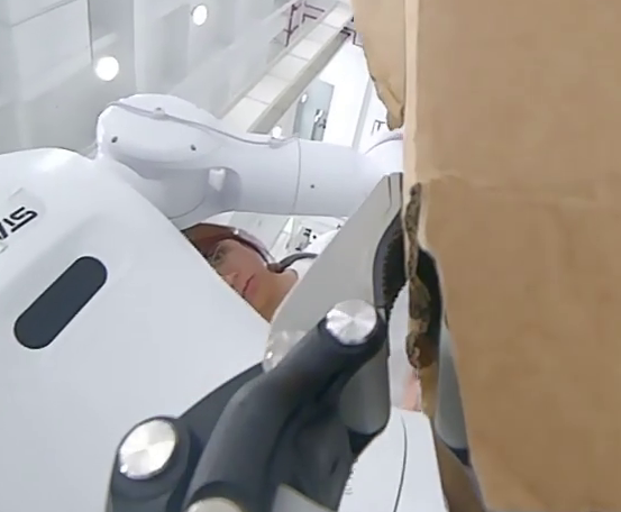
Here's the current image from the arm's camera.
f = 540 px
Input: The surface at x=220, y=352 vs the surface at x=327, y=8, which is nearer the lens? Reply in plain English.
Output: Of the surface at x=220, y=352 and the surface at x=327, y=8, the lower depth value goes to the surface at x=220, y=352.
Input: Report the depth value at the surface at x=137, y=274. I need it in cm. Reply in plain English.
Output: The z-distance from the camera to the surface at x=137, y=274 is 41.5 centimetres.
Input: The surface at x=51, y=395 — depth? I need it in cm. Reply in plain English.
Output: The surface at x=51, y=395 appears at a camera distance of 35.7 centimetres.
Input: Between the surface at x=573, y=111 and the surface at x=171, y=394, which is further from where the shot was taken? Reply in plain English.
Output: Given the surface at x=171, y=394 and the surface at x=573, y=111, the farther one from the lens is the surface at x=171, y=394.
Input: Give the depth of the surface at x=609, y=305 relative to the camera. I need it in cm. Reply in plain English.
Output: The camera's distance to the surface at x=609, y=305 comes out to 6.7 centimetres.
Input: Let me check the distance from the surface at x=51, y=395 to the surface at x=609, y=305. I need it in cm. Reply in plain English.
Output: distance from the surface at x=51, y=395 to the surface at x=609, y=305 is roughly 35.1 centimetres
Input: How long would a straight line from the surface at x=137, y=274 to the surface at x=220, y=352 be? I need it in cm. Reply in plain English.
Output: In the real scene, the surface at x=137, y=274 and the surface at x=220, y=352 are separated by 8.0 centimetres, point to point.
